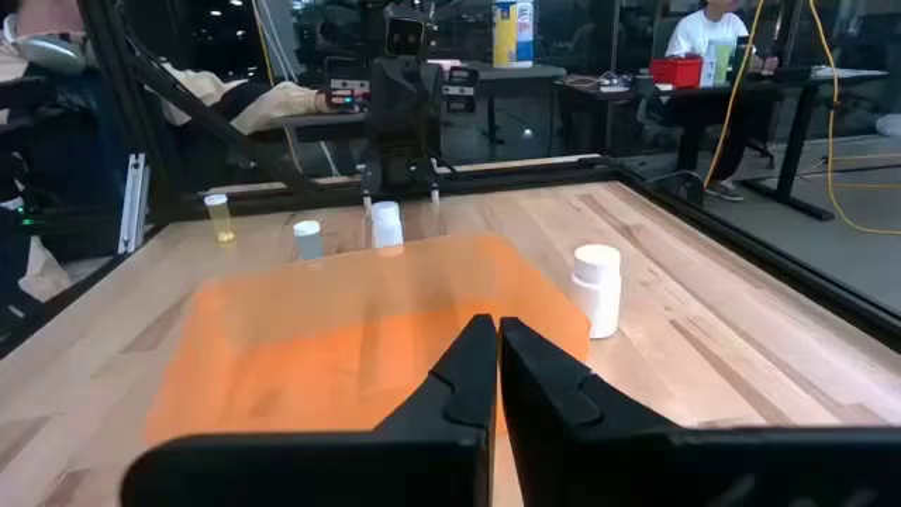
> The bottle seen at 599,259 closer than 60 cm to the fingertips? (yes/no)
Yes.
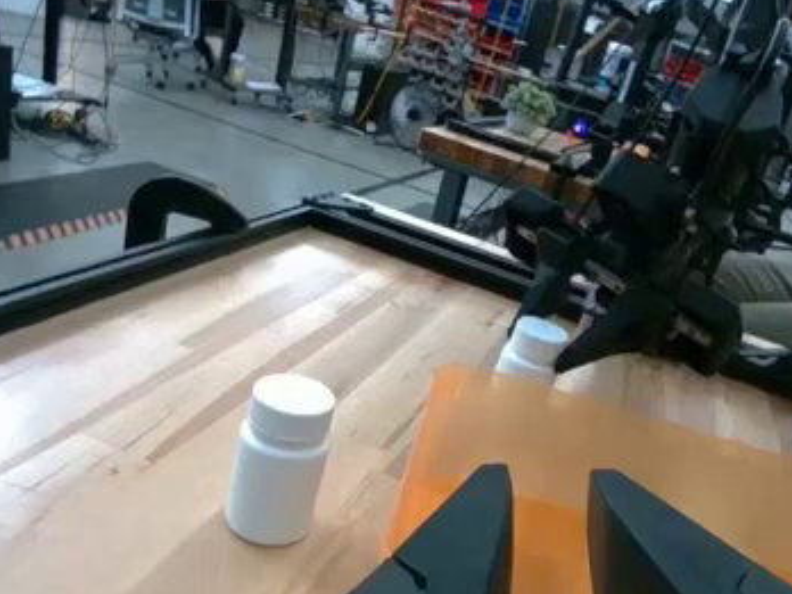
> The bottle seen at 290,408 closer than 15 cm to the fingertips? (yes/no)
No.
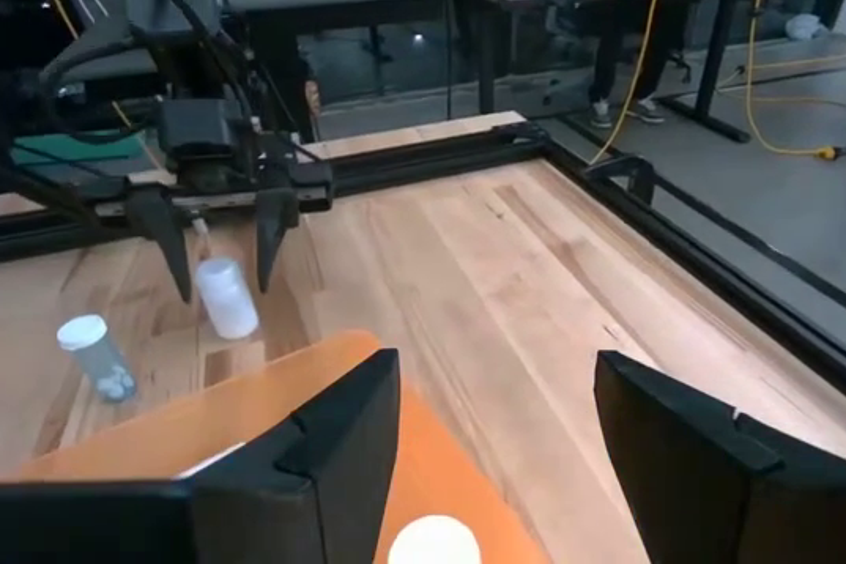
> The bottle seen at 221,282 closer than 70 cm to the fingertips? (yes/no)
Yes.
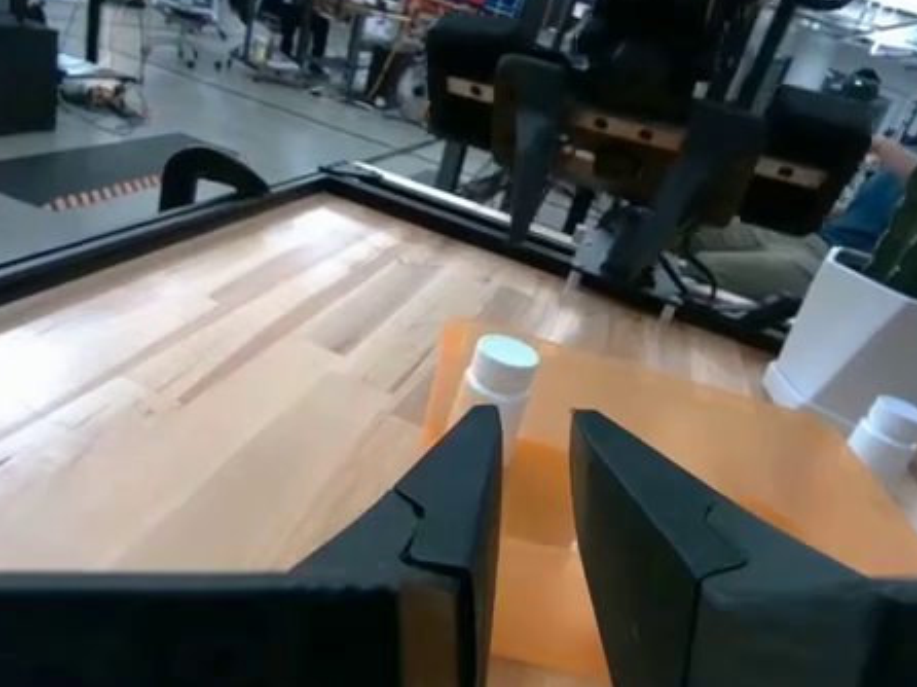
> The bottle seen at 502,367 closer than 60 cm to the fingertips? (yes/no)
Yes.
